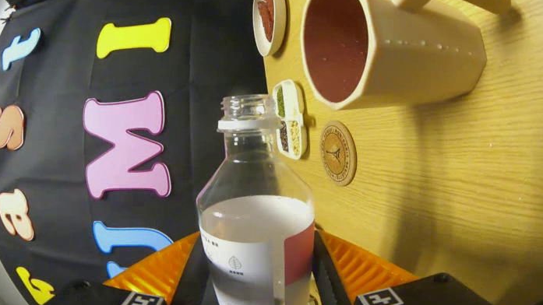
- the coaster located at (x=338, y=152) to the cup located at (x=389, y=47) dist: 23.8 centimeters
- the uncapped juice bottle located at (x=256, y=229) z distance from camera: 10.3 centimeters
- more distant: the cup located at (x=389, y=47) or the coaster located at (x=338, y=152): the coaster
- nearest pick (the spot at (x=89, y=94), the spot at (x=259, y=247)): the spot at (x=259, y=247)
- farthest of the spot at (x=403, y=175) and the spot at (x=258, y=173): the spot at (x=403, y=175)
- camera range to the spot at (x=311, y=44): 13.9 centimeters
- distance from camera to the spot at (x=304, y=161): 42.3 centimeters
